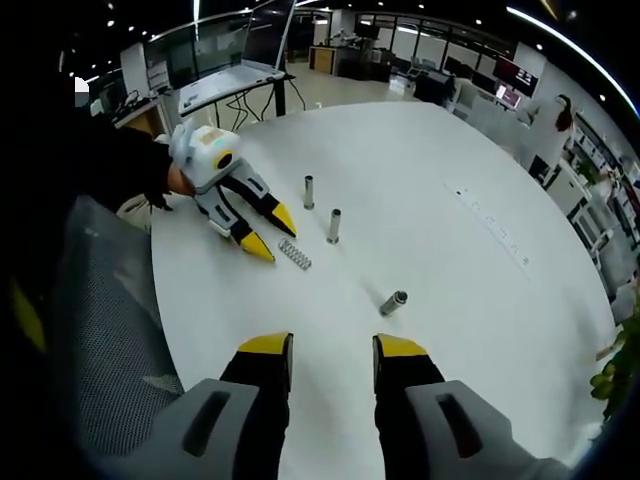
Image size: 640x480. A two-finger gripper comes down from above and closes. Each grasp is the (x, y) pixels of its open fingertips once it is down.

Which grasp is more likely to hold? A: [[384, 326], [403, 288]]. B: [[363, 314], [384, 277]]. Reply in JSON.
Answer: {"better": "A", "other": "slips"}

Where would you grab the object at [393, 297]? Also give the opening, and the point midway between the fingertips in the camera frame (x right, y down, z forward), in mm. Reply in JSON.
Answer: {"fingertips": [[375, 296], [408, 313]], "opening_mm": 43, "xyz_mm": [72, 68, 222]}

